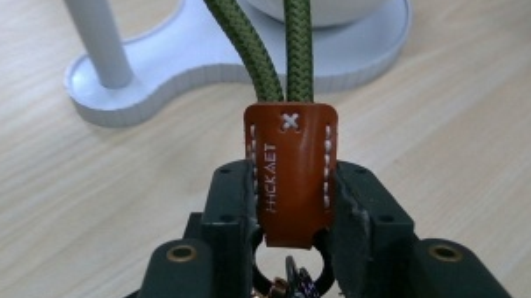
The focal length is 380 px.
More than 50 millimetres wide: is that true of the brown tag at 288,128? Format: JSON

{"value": false}

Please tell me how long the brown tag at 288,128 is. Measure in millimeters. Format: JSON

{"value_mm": 39}

